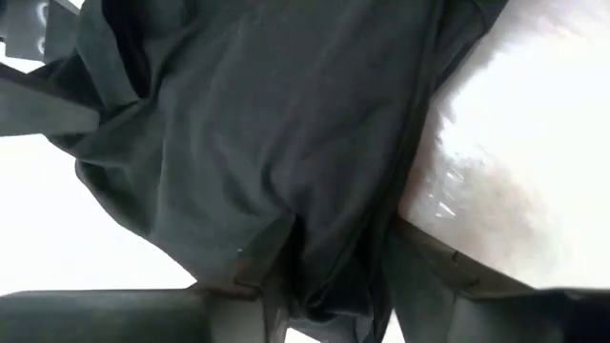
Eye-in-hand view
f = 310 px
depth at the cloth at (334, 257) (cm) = 9.5
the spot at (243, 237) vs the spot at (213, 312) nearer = spot at (213, 312)
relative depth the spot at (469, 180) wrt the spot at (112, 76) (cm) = -3.7
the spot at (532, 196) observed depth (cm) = 8.6
